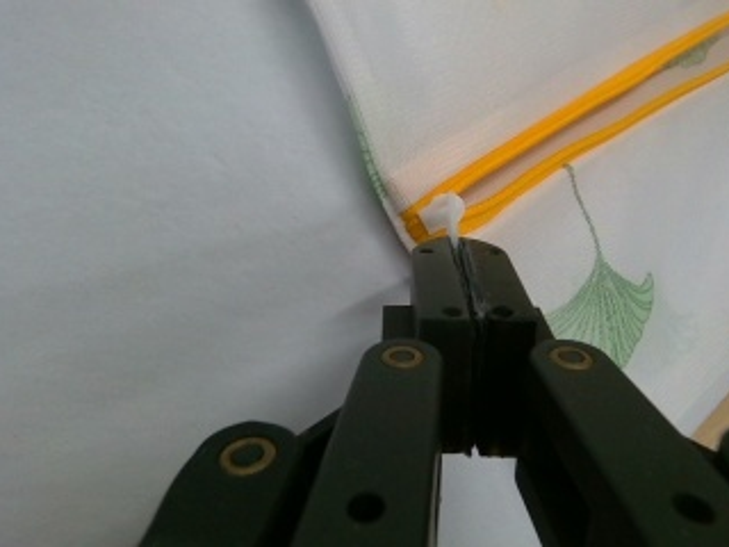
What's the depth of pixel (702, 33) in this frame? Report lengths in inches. 7.2 inches
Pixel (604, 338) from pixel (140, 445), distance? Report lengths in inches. 5.6 inches
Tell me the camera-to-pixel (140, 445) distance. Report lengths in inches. 4.3 inches
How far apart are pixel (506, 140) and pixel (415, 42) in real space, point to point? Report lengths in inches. 1.6 inches
